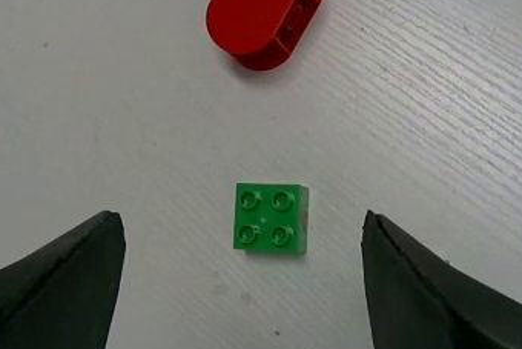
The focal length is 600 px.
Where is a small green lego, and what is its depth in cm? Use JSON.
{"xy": [272, 211], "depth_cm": 28.1}
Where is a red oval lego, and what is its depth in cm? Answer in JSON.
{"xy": [261, 8], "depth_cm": 28.2}
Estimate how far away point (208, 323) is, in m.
0.30
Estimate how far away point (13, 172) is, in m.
0.35
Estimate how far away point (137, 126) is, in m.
0.33
